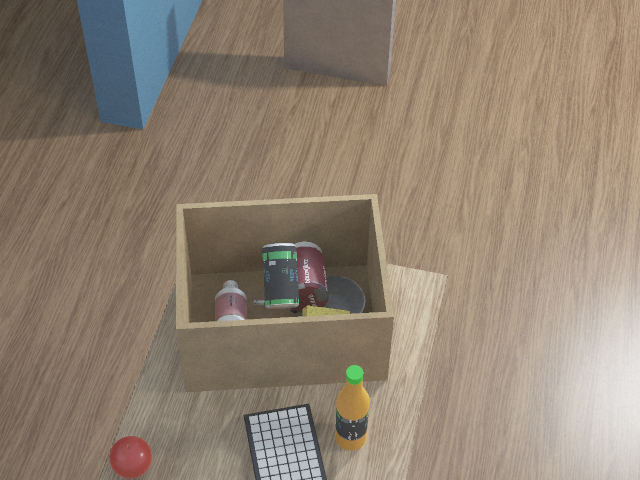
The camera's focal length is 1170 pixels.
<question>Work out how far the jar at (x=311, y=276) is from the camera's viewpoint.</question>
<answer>Around 2.31 m.</answer>
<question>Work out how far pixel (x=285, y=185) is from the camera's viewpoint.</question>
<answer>Around 3.64 m.</answer>
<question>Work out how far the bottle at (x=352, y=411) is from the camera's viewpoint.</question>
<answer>Around 2.11 m.</answer>
